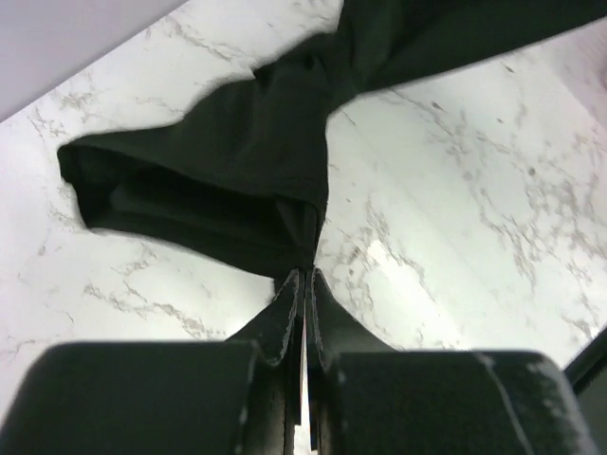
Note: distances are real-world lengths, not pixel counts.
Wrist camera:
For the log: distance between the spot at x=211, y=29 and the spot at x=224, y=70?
About 6 cm.
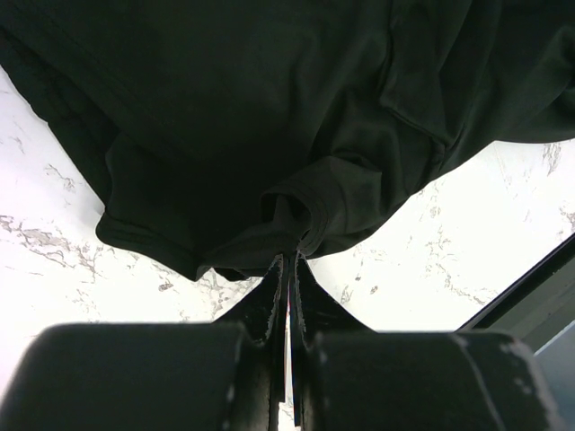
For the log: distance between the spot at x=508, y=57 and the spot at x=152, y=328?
About 29 cm.
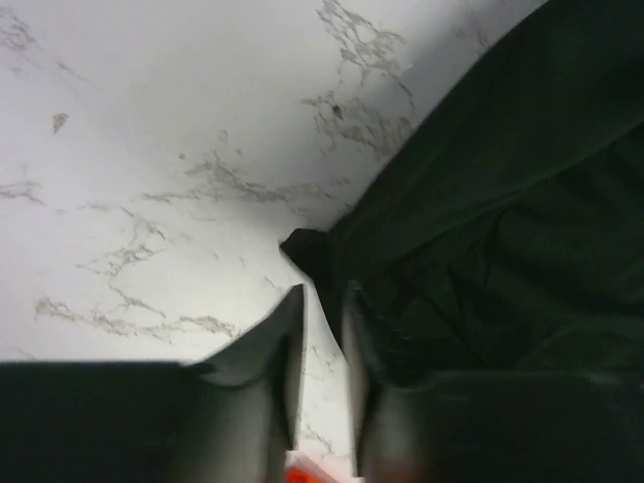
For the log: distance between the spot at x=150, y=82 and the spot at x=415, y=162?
About 15 cm.
